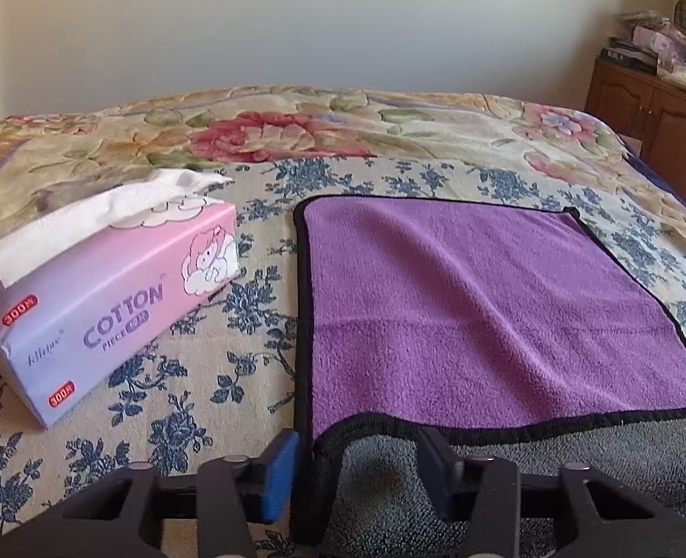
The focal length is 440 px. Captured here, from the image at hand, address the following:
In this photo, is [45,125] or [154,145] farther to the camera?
[45,125]

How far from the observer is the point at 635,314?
280mm

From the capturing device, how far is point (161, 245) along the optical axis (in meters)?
0.214

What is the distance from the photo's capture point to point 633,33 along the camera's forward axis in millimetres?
1337

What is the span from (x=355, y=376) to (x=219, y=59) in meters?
1.593

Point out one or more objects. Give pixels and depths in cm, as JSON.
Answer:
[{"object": "floral bed", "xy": [415, 126], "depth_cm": 74.9}, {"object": "pink tissue box", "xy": [105, 295], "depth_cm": 18.9}]

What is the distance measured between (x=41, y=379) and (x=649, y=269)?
1.641ft

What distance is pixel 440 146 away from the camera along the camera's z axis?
0.655m

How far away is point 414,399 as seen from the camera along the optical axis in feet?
0.673

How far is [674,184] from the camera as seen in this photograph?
1193mm

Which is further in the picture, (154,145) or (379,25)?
(379,25)

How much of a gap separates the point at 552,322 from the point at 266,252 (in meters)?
0.210

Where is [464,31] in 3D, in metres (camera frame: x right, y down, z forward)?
(0.460, -1.000, 1.479)

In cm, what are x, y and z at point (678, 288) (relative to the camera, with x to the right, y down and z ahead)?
(33.6, -0.3, 34.2)

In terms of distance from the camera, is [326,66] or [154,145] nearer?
[154,145]

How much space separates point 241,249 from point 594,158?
77.1 cm

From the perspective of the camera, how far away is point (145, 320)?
218 mm

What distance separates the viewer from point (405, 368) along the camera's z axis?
0.221 meters
